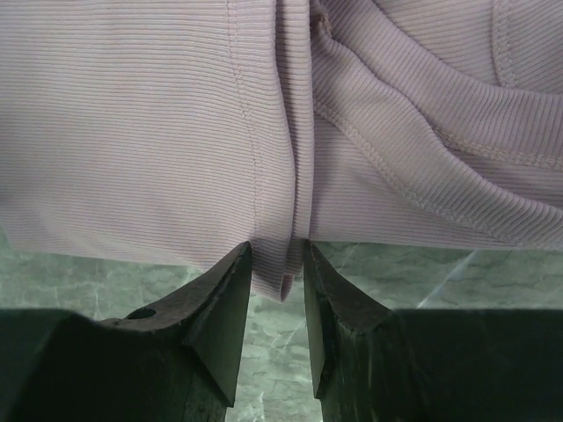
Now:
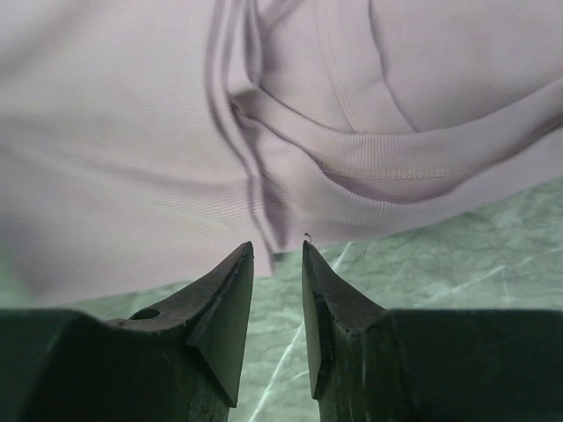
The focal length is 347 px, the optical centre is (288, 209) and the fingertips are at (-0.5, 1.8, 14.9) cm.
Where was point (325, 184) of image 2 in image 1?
[441, 159]
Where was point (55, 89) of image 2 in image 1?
out of view
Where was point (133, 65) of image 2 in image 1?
out of view
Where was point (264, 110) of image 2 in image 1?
[361, 29]
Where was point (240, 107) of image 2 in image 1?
[326, 19]
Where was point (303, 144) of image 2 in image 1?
[413, 92]
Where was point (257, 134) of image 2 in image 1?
[341, 65]
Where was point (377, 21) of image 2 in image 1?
out of view
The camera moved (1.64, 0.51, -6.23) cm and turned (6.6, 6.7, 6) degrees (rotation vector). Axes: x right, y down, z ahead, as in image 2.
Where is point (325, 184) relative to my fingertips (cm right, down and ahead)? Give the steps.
In image 1: (441, 159)
Lens distortion: small
Without the rotation = (441, 159) rotated by (-6.6, -6.7, -6) degrees = (390, 188)
Shift in x = 390 - 325 = 65 px
Pixels from centre = 390 - 288 = 102 px
Depth = (focal length * move right - pixels from centre * move ahead) / shift = (347 * 1.64 - 102 * (-6.23)) / 65 = (569.08 - (-635.46)) / 65 = 1204.54 / 65 = 18.5 cm
Right of the camera = (x - centre x) * depth / focal length = (325 - 288) * 18.5 / 347 = 2.0 cm
Down from the camera = (y - centre y) * depth / focal length = (184 - 209) * 18.5 / 347 = -1.3 cm
Offset = (right, down, depth) - fingertips = (2.0, -1.3, 18.5) - (-0.5, 1.8, 14.9) = (2.5, -3.1, 3.6) cm
Between the fingers? no
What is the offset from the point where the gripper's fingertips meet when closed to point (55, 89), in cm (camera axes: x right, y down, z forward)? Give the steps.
In image 1: out of view, so can't triangulate
Depth ~ 19.4 cm
Right of the camera ~ -13.2 cm
Down from the camera ~ -6.8 cm
Offset = (right, down, depth) - fingertips = (-13.2, -6.8, 19.4) - (-0.5, 1.8, 14.9) = (-12.7, -8.6, 4.5) cm
Between the fingers? no
